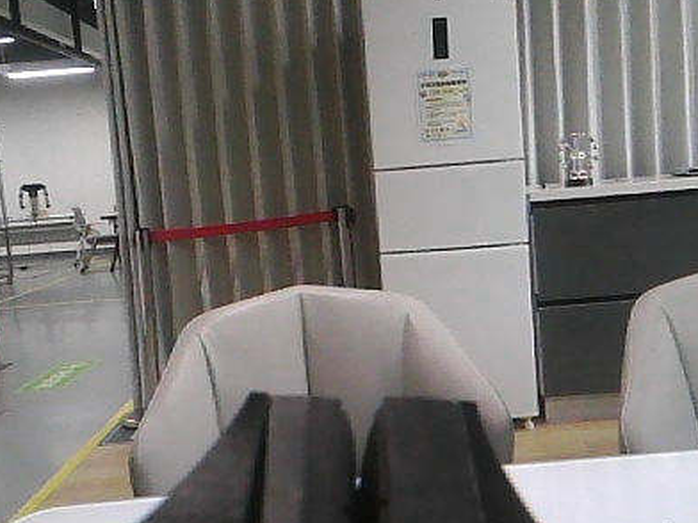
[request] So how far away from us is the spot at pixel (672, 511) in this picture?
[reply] 31.1 inches.
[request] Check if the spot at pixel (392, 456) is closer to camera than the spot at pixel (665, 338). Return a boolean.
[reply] True
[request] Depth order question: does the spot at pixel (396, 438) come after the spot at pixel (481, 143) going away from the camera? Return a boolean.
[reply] False
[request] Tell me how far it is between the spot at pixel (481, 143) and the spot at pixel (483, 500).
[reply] 133.1 inches.
